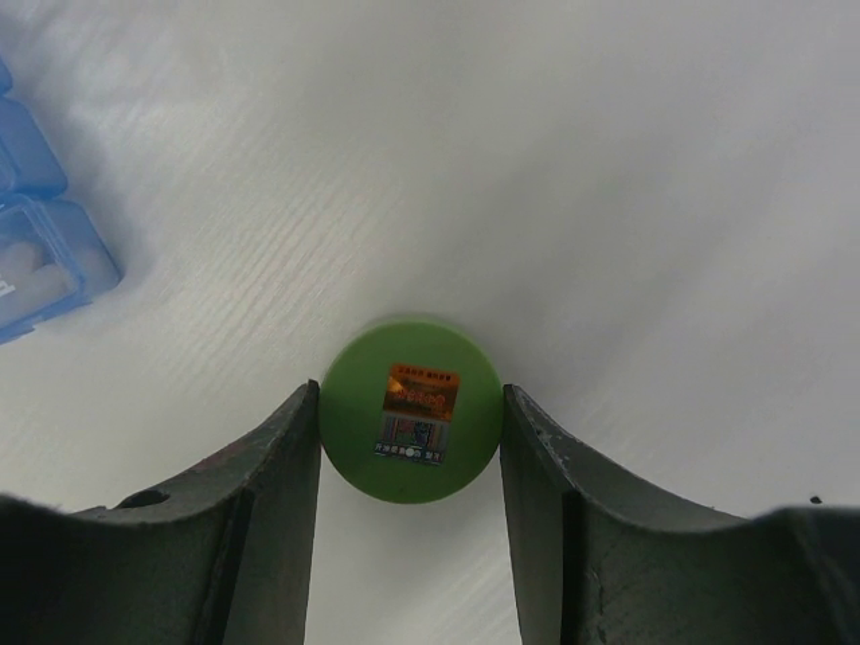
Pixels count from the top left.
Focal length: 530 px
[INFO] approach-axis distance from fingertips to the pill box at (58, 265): 14 millimetres
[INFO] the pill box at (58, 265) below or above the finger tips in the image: above
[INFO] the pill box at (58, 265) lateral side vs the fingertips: left
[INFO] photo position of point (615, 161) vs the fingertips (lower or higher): higher
